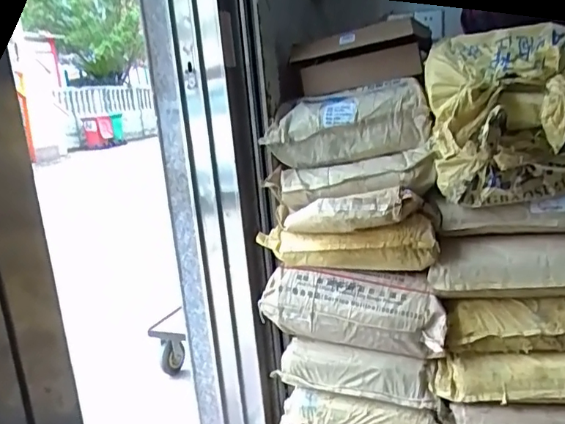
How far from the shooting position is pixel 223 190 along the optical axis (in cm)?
137.1

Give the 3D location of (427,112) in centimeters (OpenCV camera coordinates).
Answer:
(34.8, -23.8, 124.8)

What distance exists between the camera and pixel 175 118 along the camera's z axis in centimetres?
131.5

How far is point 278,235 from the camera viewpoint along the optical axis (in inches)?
52.30

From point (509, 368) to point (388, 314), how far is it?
29.9 centimetres

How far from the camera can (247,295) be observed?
1.402 m

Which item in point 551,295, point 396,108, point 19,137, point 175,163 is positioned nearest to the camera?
point 19,137

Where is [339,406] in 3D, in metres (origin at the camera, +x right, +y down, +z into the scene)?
(0.145, 0.491, 1.331)

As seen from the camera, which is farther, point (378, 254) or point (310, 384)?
point (310, 384)

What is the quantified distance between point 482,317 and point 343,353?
0.355 m

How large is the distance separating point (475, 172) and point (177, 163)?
2.405 ft

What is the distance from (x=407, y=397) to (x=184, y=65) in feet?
3.207

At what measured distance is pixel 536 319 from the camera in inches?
45.32

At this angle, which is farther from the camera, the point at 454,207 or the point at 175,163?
the point at 175,163

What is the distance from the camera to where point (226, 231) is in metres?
1.404

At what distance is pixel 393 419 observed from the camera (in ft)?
4.249

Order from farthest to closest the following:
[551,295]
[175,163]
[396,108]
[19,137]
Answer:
[175,163] > [396,108] > [551,295] > [19,137]

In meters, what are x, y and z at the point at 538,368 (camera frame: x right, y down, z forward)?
(0.577, 0.353, 1.163)

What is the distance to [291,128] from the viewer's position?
1259 millimetres

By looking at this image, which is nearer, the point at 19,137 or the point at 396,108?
the point at 19,137

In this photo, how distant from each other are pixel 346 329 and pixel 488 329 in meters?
0.332

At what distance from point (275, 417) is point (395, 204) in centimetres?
69.1

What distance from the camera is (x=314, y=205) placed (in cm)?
122.3
